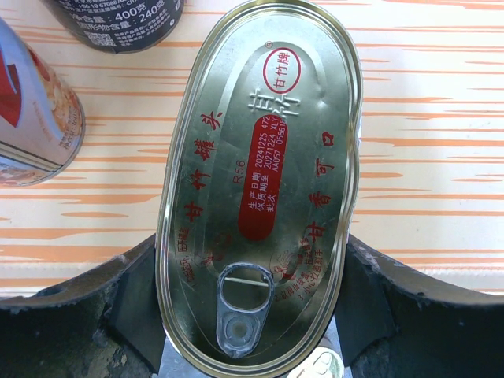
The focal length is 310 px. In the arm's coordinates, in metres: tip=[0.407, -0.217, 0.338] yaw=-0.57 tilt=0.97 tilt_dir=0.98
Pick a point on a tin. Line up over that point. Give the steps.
Tin: at (261, 179)
Going straight down, the gripper lands at: (252, 228)
Offset right in the picture ~ 0.003 m
Offset up in the picture ~ 0.019 m
Picture right, in the arm's axes = (cos(yaw), sin(yaw)) = (cos(-0.57), sin(-0.57)) = (0.842, -0.540)
Picture up, in the arm's axes = (-sin(yaw), cos(yaw)) = (0.540, 0.842)
Move = offset right * picture right + offset up * picture up = 0.003 * (0.842, -0.540) + 0.019 * (0.540, 0.842) = (0.013, 0.014) m
Target = tip + move = (0.407, -0.217) + (0.013, 0.014) = (0.420, -0.203) m
Length of the move = sqrt(0.013**2 + 0.014**2) = 0.019 m
Already lined up (within 0.02 m)? 0.019 < 0.02, so yes
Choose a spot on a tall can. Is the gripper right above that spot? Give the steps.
Tall can: at (41, 110)
Going straight down, the gripper lands at: (252, 228)
Offset right in the picture ~ -0.085 m
Offset up in the picture ~ 0.049 m
Picture right, in the arm's axes = (cos(yaw), sin(yaw)) = (cos(-0.57), sin(-0.57)) = (0.842, -0.540)
Picture up, in the arm's axes = (-sin(yaw), cos(yaw)) = (0.540, 0.842)
Move = offset right * picture right + offset up * picture up = -0.085 * (0.842, -0.540) + 0.049 * (0.540, 0.842) = (-0.045, 0.087) m
Target = tip + move = (0.407, -0.217) + (-0.045, 0.087) = (0.362, -0.130) m
Length of the move = sqrt((-0.045)**2 + 0.087**2) = 0.098 m
Lined up (within 0.02 m)? 0.098 >= 0.02, so no
